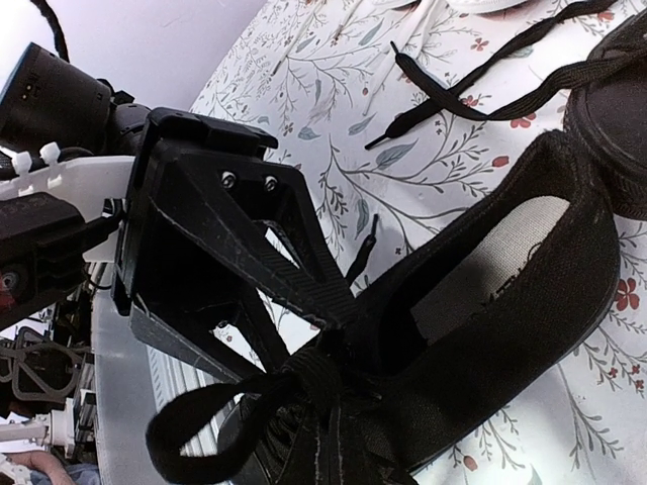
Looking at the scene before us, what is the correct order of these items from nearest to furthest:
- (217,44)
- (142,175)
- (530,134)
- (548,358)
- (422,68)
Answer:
(548,358) → (142,175) → (530,134) → (422,68) → (217,44)

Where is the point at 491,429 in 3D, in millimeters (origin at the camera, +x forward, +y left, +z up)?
(125, -74, -84)

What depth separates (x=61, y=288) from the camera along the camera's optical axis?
95mm

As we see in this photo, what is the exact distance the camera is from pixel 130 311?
0.134m

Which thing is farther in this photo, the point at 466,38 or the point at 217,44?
the point at 217,44

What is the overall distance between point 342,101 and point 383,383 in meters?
0.226

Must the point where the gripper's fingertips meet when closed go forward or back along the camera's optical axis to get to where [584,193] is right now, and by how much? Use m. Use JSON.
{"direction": "back", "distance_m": 0.027}

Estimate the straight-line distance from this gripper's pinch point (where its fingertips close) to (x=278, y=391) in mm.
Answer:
17

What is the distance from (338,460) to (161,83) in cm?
73.1

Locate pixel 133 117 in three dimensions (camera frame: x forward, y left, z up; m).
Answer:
(0.176, 0.115, 0.074)

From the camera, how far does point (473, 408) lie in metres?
0.104

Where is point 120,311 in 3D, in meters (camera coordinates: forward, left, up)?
(0.146, 0.100, -0.035)

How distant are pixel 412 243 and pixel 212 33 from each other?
0.633 m

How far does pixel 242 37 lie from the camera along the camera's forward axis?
0.531m

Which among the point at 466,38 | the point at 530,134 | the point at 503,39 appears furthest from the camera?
the point at 466,38

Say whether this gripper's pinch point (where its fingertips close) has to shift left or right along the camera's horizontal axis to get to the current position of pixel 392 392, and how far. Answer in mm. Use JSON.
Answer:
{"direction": "right", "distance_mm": 22}

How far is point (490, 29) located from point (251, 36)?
0.441 m

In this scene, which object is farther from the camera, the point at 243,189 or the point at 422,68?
the point at 422,68

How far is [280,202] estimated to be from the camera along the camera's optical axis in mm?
141

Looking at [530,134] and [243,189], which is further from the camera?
[530,134]

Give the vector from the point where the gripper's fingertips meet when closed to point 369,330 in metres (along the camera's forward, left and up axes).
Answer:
(0.027, -0.014, 0.020)

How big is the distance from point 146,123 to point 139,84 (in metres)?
0.618

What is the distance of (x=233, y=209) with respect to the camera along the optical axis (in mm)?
107

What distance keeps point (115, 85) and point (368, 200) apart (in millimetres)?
628

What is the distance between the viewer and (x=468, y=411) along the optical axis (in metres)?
0.105

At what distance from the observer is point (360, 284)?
0.202 metres

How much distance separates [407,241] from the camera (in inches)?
7.37
